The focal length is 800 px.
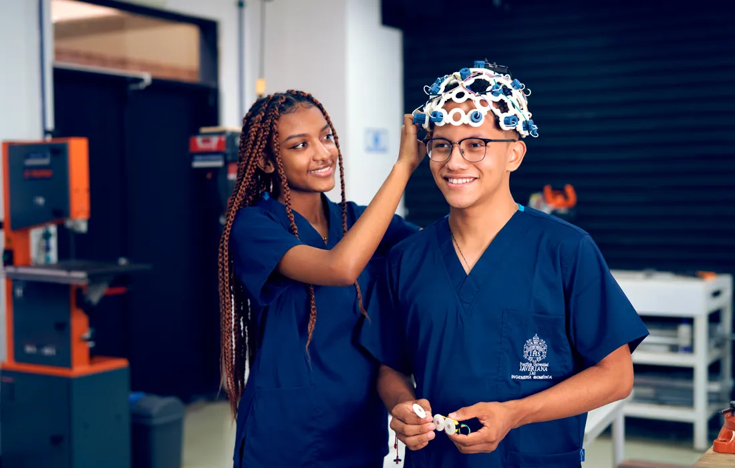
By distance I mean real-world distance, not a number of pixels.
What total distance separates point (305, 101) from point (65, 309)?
2090 millimetres

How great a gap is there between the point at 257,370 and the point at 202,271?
373 cm

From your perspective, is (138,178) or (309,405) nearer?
(309,405)

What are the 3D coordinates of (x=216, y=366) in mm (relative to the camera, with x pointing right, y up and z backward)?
(-1026, -899, -5449)

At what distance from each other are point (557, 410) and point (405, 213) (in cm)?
425

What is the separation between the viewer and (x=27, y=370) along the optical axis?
3539 millimetres

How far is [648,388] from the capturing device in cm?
447

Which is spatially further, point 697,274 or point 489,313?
point 697,274

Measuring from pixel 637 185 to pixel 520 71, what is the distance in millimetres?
1045

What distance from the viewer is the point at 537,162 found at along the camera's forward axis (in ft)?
17.0

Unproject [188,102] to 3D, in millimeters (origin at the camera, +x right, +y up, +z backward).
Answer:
(-1177, 861, -5273)

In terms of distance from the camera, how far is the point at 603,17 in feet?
16.2

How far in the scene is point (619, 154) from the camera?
4.93m

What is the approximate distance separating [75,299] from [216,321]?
201cm

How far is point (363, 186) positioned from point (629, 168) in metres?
1.65

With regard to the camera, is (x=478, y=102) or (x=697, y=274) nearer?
(x=478, y=102)

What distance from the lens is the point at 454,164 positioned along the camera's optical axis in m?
1.50

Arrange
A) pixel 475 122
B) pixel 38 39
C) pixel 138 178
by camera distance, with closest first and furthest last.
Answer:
pixel 475 122, pixel 38 39, pixel 138 178

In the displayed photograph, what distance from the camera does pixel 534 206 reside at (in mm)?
4879

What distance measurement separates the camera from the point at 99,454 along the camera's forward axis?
138 inches

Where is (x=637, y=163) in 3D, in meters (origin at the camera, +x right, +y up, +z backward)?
(1.64, 0.43, -4.89)

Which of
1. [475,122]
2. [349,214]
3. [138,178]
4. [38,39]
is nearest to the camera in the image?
[475,122]

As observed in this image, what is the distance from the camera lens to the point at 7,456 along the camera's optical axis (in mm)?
3615
